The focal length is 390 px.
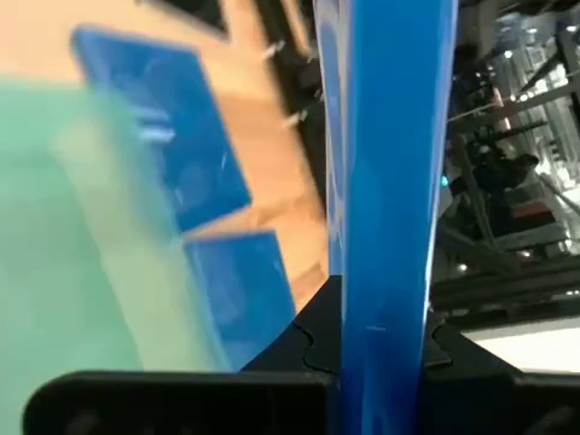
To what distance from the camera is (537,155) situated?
9.804 ft

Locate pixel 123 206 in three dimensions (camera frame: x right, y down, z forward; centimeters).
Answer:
(-12.9, -0.9, 30.7)

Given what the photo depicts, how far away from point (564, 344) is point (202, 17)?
3212mm

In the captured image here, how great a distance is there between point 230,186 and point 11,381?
261 mm

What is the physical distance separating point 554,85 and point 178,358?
3.290 metres

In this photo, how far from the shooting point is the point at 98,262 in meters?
0.277

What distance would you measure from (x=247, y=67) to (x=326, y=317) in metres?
0.512

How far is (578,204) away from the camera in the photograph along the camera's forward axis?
2895 millimetres

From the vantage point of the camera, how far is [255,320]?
40.5cm

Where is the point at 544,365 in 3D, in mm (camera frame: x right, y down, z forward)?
(1762, 1026, 2621)

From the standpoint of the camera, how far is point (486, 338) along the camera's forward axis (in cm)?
302.8

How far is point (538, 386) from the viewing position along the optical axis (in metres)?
0.033

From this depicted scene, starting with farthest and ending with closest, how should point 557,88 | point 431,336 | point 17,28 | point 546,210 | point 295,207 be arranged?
point 546,210, point 557,88, point 295,207, point 17,28, point 431,336

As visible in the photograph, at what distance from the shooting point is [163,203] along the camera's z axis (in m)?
0.342

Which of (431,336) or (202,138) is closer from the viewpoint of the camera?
(431,336)

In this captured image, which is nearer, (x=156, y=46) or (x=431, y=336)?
(x=431, y=336)

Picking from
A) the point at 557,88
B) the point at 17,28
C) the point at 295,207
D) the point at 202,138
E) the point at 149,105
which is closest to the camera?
the point at 17,28

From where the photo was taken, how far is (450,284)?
54.0 centimetres

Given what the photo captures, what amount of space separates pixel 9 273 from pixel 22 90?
0.122m

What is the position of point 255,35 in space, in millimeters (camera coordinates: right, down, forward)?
(-51, -268, 579)

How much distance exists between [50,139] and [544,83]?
3.369m

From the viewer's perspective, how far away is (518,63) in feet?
9.394

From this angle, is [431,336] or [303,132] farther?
[303,132]
